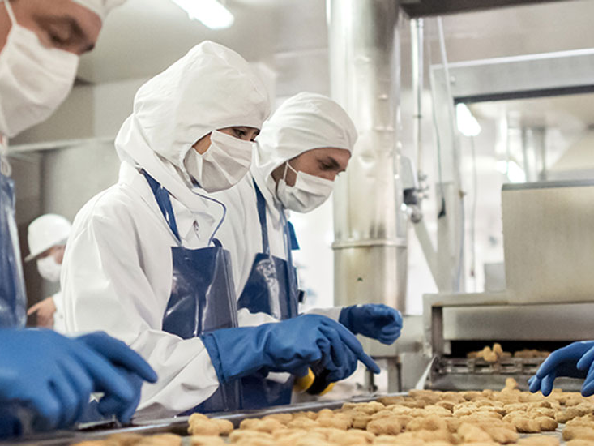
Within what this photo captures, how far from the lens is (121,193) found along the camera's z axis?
2.02 m

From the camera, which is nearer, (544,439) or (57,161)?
(544,439)

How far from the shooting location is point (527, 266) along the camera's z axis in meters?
3.04

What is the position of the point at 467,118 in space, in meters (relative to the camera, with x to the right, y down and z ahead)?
(1.04, -0.64, 5.41)

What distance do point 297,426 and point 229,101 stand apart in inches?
35.0

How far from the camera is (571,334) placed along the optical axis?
2997mm

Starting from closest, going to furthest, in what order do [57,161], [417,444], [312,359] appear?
[417,444] < [312,359] < [57,161]

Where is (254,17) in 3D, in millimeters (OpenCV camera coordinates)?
(-248, -1193, 5084)

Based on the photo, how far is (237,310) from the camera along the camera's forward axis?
7.53 feet

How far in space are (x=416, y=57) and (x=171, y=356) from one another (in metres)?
2.68

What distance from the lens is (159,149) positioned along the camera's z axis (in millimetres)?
2124

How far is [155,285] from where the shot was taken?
1.98 meters

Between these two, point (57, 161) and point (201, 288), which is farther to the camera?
point (57, 161)

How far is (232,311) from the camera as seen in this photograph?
2172 millimetres

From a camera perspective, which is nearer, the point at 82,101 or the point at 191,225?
the point at 191,225

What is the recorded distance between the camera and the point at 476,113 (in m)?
7.42

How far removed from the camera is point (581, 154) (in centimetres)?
867

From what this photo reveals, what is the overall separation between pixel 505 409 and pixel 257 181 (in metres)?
1.15

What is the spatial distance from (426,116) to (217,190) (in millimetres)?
4794

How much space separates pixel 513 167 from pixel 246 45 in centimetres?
353

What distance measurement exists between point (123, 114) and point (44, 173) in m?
0.77

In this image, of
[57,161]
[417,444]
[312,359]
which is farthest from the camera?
[57,161]

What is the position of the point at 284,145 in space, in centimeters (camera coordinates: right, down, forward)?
(-4, -24, 268)
